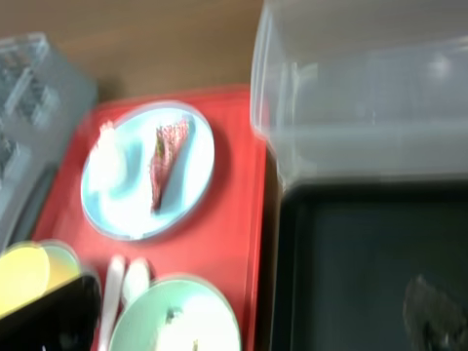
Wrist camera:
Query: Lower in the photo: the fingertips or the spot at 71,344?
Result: the spot at 71,344
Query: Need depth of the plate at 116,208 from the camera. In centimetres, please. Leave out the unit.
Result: 39.4
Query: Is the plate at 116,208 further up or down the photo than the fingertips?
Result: up
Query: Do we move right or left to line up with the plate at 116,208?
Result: left
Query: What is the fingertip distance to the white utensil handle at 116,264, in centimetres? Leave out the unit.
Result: 31.1
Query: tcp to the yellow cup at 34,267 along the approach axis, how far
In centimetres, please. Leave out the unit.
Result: 15.2
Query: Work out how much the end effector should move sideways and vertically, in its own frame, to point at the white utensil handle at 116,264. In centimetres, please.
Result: left: 15.5, down: 17.0
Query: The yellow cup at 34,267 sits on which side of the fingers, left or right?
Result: left
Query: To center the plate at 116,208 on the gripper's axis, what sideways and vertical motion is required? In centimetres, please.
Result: left: 17.1, down: 13.1
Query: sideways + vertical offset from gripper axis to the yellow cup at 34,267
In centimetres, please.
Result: left: 19.9, down: 12.5
